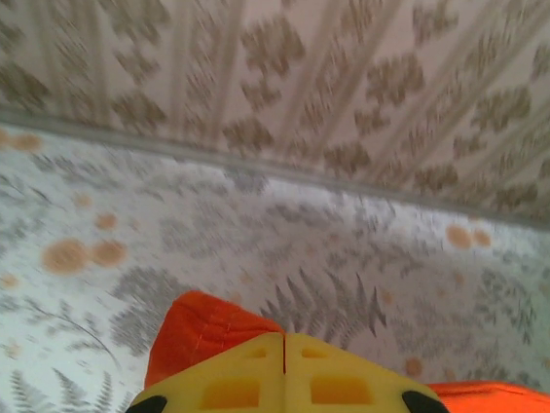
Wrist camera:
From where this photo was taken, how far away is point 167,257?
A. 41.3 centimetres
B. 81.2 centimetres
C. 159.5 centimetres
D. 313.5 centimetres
A
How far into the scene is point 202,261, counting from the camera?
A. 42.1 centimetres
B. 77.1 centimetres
A
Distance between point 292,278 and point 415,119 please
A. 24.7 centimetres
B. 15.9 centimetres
A
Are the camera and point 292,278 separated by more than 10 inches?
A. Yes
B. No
A
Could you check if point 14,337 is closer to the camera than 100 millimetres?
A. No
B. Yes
A
